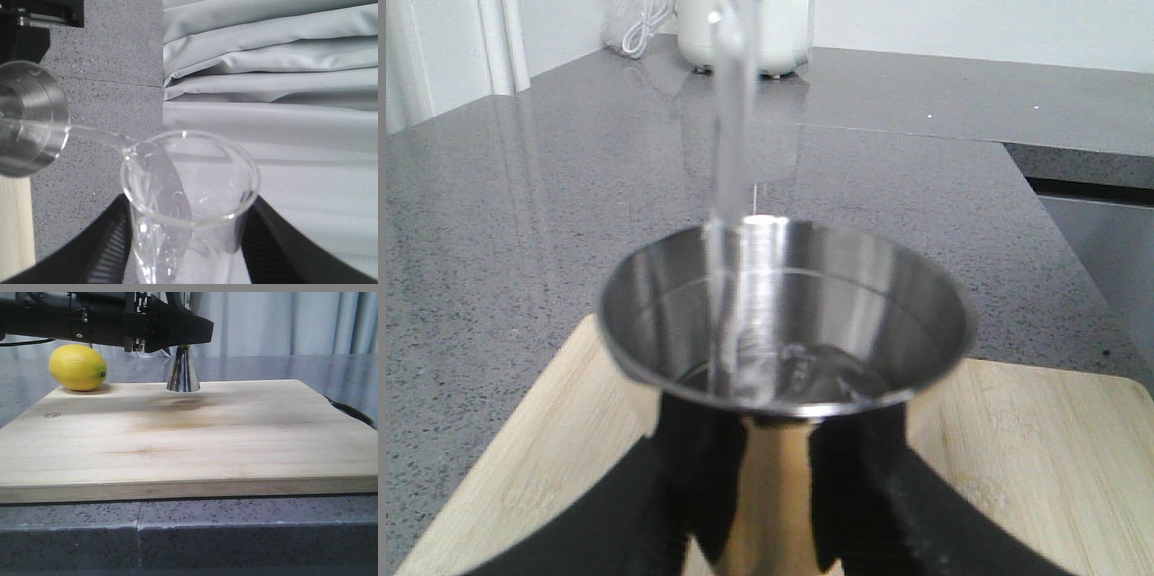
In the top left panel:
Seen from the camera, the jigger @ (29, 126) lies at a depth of 12.6 centimeters.
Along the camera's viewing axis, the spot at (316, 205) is 53.3 centimeters out.
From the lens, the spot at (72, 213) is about 35.8 centimeters away.
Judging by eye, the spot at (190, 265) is 12.6 centimeters from the camera.
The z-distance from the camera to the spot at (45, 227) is 31.9 centimeters.
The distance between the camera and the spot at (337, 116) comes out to 46.3 centimeters.
